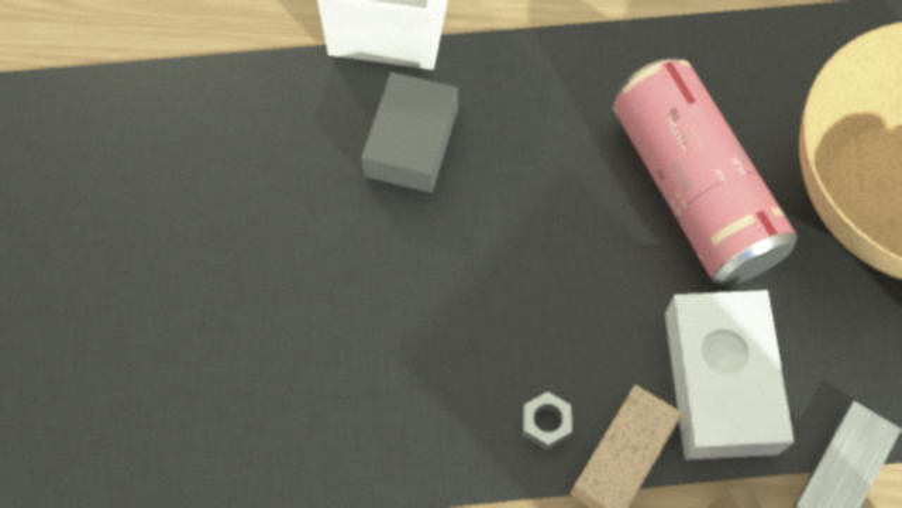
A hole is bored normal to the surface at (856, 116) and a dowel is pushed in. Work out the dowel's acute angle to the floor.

about 39°

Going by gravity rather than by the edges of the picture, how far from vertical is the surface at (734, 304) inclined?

about 90°

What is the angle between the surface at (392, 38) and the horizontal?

about 90°

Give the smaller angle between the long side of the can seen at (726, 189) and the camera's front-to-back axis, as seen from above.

about 23°

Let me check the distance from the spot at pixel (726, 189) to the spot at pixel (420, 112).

about 18.9 cm

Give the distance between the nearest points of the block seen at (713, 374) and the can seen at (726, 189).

about 0.9 cm

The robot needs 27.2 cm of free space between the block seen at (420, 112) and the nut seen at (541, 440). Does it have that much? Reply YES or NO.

NO

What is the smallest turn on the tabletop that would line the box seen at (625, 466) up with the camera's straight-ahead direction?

about 34°

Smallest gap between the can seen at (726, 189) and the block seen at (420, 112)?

about 9.6 cm

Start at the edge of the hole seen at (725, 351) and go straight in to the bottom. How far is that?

about 0.6 cm

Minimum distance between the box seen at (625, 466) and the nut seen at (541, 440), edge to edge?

about 1.7 cm

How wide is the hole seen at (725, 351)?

about 2.6 cm

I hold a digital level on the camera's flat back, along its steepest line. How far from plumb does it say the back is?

about 67°

